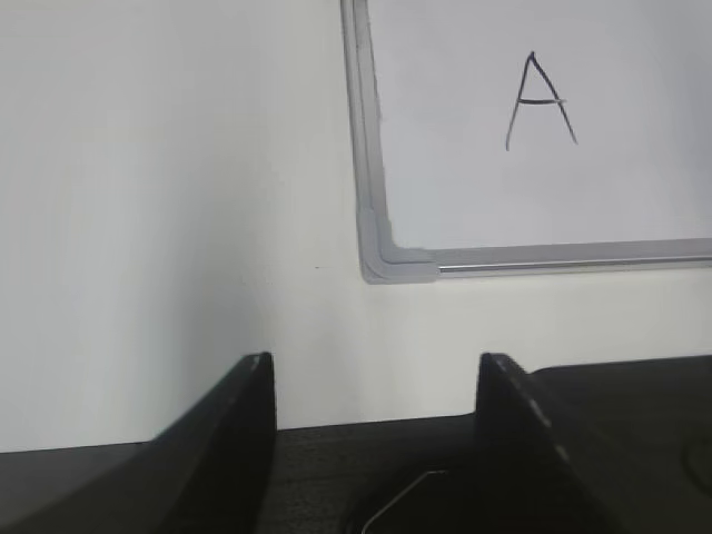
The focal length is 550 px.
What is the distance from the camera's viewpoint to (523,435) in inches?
3.52

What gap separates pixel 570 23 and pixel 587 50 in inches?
1.00

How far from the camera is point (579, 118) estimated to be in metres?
0.39

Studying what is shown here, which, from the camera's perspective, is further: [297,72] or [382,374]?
[297,72]

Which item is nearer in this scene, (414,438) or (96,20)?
(414,438)

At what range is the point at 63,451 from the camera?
1.030ft

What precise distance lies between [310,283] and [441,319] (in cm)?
8.6

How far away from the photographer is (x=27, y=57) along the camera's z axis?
1.266 feet

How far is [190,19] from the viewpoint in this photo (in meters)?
0.40

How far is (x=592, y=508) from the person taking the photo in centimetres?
6.6

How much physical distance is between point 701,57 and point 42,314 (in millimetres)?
490

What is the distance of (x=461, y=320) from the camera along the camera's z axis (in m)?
0.35

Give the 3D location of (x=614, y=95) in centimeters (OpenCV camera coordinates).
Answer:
(18.6, -11.1, 39.8)

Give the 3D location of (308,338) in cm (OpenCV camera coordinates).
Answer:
(-2.9, 5.6, 34.0)

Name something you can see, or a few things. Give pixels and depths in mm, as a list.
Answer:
- table [167, 201]: 361 mm

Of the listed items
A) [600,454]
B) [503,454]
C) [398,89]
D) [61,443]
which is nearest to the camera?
[600,454]

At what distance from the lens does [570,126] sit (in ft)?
1.27

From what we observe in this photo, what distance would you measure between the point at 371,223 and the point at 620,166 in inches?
7.04
